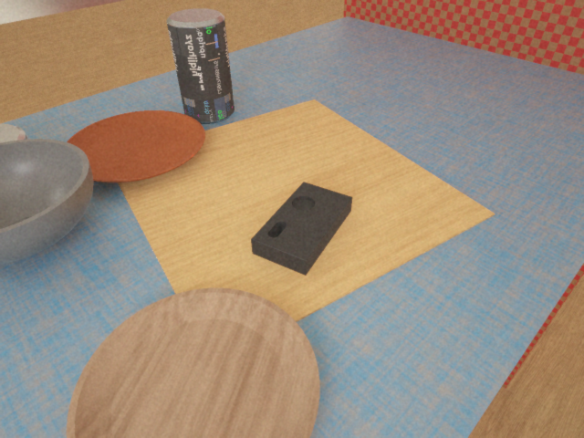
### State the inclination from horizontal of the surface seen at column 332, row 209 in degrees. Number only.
0

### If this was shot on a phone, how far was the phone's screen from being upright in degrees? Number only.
41

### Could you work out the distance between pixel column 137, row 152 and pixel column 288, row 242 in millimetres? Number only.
238

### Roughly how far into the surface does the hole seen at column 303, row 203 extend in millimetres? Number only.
4

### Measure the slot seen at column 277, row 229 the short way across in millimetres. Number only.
10

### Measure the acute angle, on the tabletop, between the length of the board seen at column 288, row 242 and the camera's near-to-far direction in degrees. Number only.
30

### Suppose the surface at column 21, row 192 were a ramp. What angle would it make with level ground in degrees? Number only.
39

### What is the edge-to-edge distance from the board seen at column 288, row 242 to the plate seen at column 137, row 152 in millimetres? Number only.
128

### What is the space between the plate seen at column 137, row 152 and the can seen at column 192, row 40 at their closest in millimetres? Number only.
8

